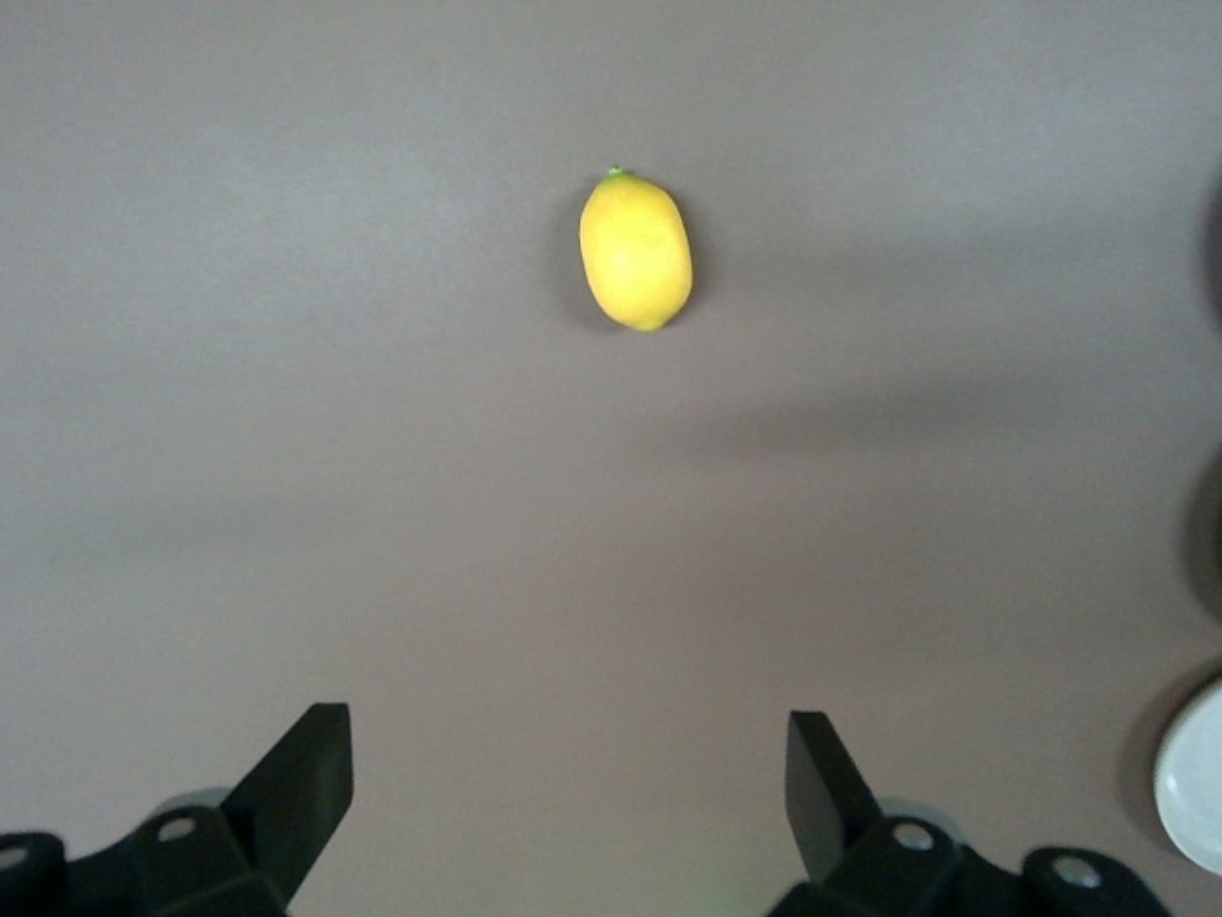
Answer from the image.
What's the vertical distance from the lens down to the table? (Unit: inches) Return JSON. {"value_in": 18.7}
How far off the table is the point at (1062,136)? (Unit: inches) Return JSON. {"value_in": 0.0}
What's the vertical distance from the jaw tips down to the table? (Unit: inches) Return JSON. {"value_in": 13.3}
